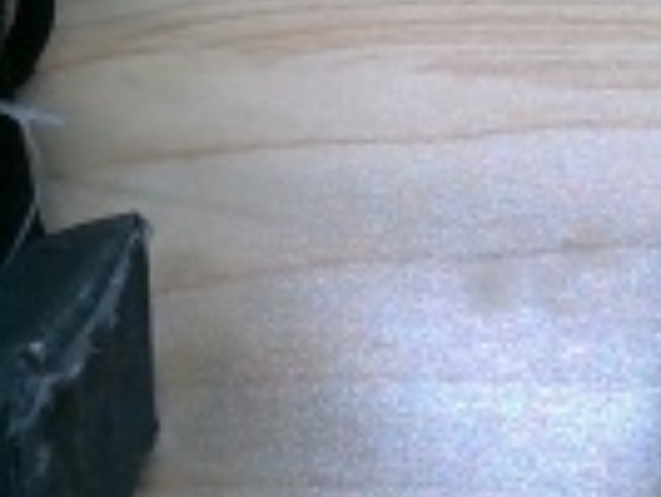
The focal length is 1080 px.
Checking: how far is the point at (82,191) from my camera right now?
approx. 12.8 centimetres
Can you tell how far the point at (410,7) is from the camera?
approx. 13.9 centimetres
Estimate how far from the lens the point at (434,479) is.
approx. 10.9 centimetres
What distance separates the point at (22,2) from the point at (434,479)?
approx. 7.0 centimetres
